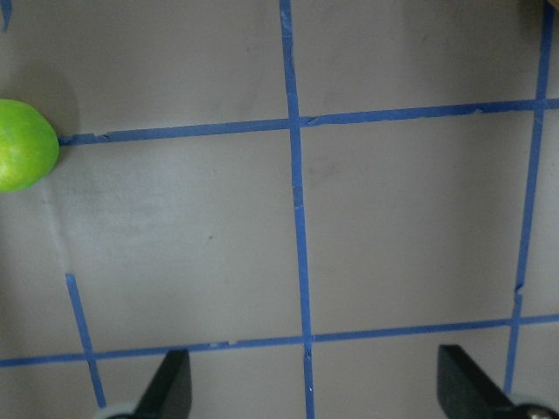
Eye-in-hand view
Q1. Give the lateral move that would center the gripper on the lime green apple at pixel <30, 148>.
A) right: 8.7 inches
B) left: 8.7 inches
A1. B)

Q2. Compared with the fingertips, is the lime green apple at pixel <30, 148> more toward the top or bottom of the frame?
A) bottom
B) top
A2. B)

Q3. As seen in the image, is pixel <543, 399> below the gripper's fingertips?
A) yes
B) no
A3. A)

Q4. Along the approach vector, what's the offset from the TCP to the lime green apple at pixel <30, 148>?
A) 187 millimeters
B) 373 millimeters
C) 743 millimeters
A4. A)

